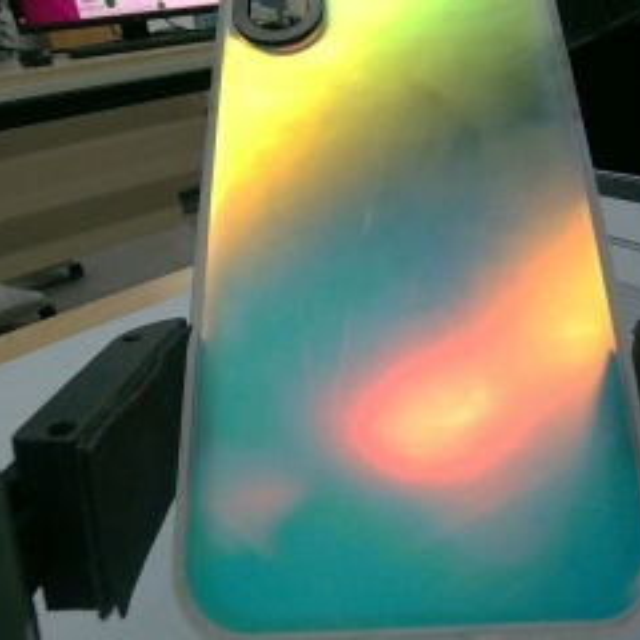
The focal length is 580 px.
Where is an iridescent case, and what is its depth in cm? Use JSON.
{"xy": [414, 489], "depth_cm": 8.7}
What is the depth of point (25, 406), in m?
0.34
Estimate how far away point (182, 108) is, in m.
1.40
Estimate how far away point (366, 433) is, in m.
0.09
